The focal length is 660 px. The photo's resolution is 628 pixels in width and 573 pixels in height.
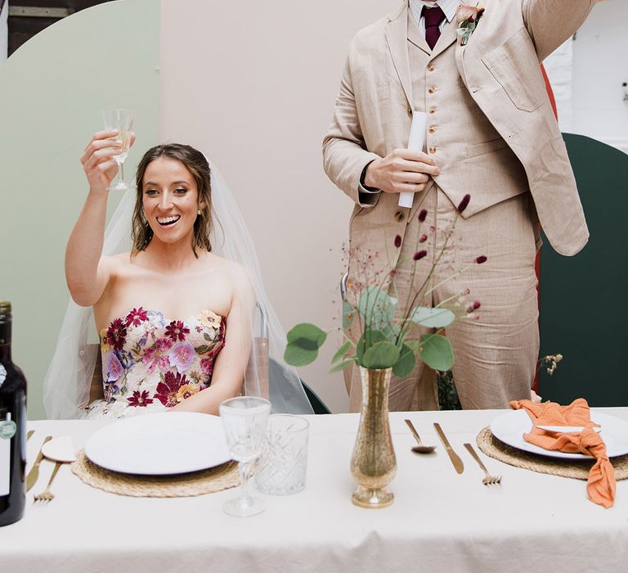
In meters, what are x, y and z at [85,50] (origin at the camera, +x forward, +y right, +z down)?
(2.65, -0.91, -0.94)

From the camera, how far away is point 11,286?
265cm

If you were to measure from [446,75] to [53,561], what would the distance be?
4.97 feet

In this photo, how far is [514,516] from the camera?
0.93m

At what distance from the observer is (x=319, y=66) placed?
110 inches

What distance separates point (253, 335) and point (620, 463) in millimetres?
1122

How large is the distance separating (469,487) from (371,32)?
1.40 m

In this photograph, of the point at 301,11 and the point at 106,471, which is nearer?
the point at 106,471

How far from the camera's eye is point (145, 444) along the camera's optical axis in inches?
44.5

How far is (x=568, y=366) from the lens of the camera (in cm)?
287

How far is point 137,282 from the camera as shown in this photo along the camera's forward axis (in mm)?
1945

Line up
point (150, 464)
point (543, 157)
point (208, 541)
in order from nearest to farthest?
point (208, 541) < point (150, 464) < point (543, 157)

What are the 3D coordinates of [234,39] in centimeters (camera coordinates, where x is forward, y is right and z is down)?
(279, -33, -103)

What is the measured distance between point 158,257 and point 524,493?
132 centimetres

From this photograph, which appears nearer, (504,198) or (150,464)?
(150,464)

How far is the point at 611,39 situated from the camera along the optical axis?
10.3ft

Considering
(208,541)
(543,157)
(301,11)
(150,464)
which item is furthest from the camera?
(301,11)

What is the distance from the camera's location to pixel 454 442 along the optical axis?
1212 millimetres

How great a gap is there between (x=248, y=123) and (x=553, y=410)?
1959 millimetres

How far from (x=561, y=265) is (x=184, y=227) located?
1699mm

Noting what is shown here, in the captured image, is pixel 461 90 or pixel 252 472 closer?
pixel 252 472

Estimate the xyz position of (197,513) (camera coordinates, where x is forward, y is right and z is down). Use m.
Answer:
(0.93, -0.16, 0.32)

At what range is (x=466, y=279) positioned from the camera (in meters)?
1.83
